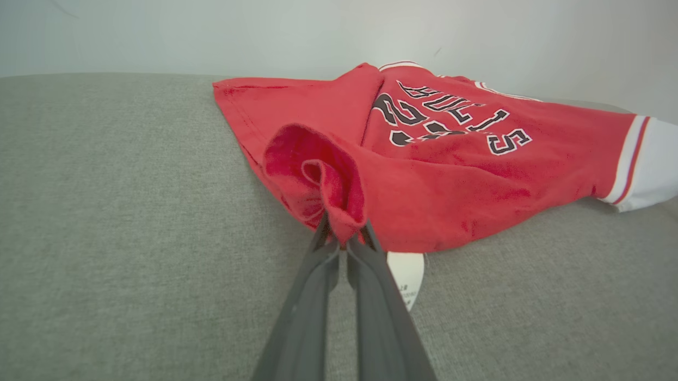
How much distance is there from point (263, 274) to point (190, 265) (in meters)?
0.036

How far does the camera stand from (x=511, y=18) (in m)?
0.450

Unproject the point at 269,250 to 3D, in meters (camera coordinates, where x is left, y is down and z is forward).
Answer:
(0.037, 0.032, 0.143)

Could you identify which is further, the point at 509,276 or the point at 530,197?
the point at 530,197

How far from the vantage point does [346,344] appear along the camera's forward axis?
121mm

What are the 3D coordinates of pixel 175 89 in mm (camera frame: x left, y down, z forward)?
(153, -95, 243)

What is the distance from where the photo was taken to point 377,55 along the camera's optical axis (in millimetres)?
451

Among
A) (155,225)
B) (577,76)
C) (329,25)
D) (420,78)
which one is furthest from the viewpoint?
(577,76)

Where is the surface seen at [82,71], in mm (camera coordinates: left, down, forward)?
(376, -175, 369)

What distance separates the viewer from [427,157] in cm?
20.3

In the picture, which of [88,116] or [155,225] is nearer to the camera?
[155,225]

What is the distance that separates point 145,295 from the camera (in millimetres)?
120

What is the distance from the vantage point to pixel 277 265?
0.138 m

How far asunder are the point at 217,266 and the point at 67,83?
10.14 inches

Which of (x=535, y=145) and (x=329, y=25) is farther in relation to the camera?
(x=329, y=25)

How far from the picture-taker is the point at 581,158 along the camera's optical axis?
0.223 m

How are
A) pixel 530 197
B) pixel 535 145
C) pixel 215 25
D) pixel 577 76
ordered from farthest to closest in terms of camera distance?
pixel 577 76 > pixel 215 25 > pixel 535 145 > pixel 530 197

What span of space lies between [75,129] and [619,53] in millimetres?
948

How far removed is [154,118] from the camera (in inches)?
8.01

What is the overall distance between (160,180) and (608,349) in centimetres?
28.0

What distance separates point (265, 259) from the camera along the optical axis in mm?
139

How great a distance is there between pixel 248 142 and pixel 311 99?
8.6 centimetres

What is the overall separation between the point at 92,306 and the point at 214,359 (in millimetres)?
61
